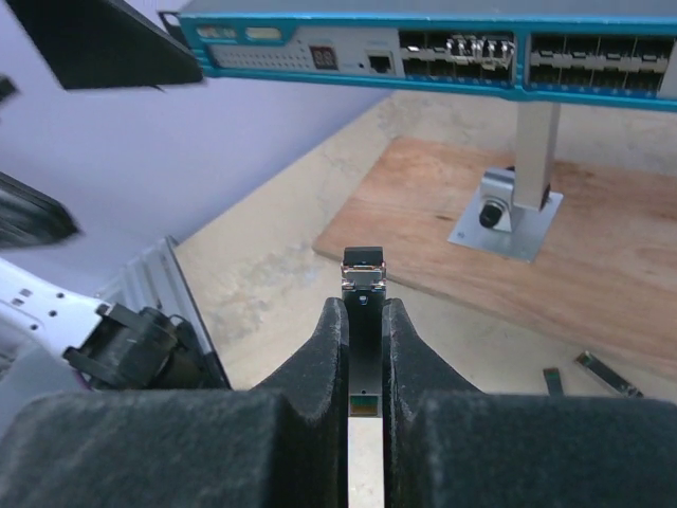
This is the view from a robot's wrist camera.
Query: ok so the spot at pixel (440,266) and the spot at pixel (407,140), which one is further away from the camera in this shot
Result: The spot at pixel (407,140)
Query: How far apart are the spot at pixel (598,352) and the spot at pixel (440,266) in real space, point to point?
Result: About 18.2 cm
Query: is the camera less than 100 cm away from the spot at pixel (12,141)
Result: Yes
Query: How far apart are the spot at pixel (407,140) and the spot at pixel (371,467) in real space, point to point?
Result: About 60.9 cm
